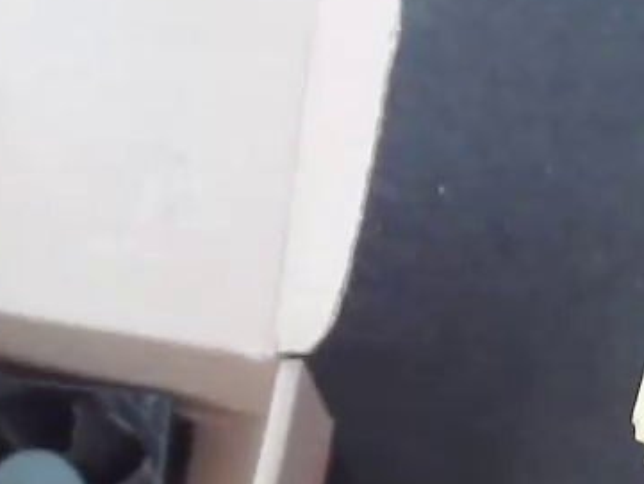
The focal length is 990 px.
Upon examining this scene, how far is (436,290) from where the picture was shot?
37.5cm

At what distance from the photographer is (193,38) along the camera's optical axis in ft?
0.939

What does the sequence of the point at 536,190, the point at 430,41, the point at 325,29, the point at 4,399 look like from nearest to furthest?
the point at 325,29
the point at 4,399
the point at 536,190
the point at 430,41

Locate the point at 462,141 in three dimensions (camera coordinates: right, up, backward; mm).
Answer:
(58, 41, -401)

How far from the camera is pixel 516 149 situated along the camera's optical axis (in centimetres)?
39.6

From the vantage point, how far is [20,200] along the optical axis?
292mm

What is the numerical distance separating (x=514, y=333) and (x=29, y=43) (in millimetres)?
203

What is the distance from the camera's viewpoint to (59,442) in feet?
1.103

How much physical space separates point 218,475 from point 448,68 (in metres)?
0.197

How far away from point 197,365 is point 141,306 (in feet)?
0.093

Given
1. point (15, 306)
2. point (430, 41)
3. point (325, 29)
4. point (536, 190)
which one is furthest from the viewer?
point (430, 41)

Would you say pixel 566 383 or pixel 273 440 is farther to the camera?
pixel 566 383

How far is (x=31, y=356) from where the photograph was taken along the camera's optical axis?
333mm

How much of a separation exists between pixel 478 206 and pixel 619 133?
7.0cm

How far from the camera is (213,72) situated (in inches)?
11.19

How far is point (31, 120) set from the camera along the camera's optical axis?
294 mm

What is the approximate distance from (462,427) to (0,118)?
0.638 ft

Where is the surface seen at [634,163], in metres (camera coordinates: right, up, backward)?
(0.129, 0.031, -0.386)

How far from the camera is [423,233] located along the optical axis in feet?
1.268

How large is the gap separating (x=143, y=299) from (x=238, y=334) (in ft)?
0.099

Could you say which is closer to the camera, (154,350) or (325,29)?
(325,29)

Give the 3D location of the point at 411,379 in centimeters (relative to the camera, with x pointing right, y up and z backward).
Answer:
(3.3, -5.1, -36.2)

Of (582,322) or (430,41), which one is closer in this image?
(582,322)
